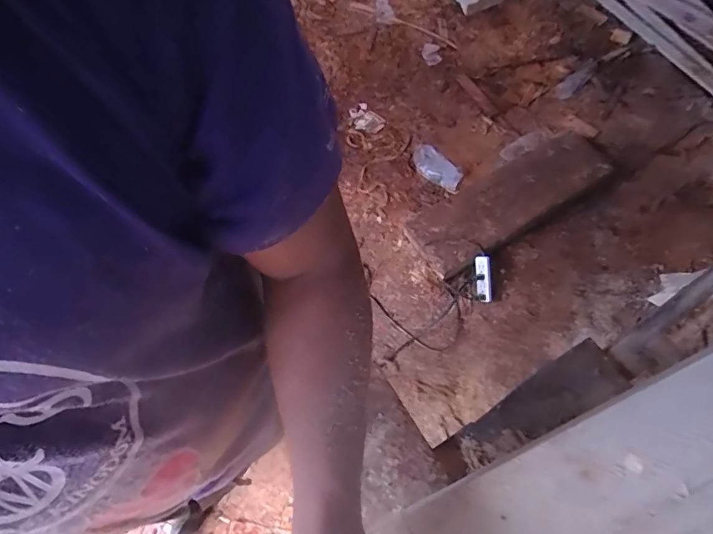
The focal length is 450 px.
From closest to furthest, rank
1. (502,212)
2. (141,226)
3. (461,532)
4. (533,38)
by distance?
(141,226) < (461,532) < (502,212) < (533,38)

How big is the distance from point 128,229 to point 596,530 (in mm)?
431

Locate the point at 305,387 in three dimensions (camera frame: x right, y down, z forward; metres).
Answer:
(-0.038, 0.090, 0.333)

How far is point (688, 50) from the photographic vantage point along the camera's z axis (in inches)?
71.86

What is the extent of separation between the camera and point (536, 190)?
1.439 m

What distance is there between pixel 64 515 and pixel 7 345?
17.3cm

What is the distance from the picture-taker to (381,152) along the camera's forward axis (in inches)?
65.98

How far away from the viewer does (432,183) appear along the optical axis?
1591mm

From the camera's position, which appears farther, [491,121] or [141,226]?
[491,121]

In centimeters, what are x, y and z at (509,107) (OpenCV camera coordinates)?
(60.2, -62.6, 176.4)

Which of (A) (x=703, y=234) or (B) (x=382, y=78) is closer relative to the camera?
(A) (x=703, y=234)

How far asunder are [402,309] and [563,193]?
0.663 m

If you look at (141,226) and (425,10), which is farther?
(425,10)

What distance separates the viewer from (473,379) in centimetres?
131.9

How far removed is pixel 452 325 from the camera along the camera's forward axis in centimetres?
139.9

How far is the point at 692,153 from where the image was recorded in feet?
5.547

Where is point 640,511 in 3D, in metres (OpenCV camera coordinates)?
(0.242, 0.209, 0.382)

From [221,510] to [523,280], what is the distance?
111.3 centimetres

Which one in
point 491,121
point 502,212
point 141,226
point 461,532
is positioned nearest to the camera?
point 141,226

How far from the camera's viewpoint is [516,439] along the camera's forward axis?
50.5cm

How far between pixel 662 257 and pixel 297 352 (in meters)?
1.534

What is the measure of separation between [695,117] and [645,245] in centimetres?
69.5

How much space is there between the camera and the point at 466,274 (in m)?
1.434
